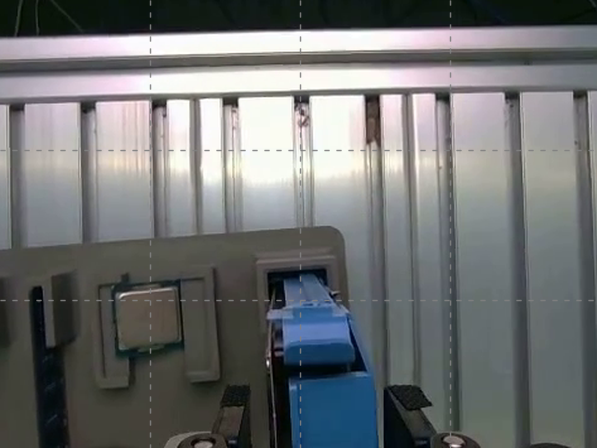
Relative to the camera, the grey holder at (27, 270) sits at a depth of 0.264 metres.
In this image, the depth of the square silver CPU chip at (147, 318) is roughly 0.258 metres.
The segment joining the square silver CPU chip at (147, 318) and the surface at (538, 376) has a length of 0.220 metres.
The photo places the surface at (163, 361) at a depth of 0.267 metres.
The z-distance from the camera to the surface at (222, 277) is 0.268 metres.
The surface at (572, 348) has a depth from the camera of 0.288 metres.
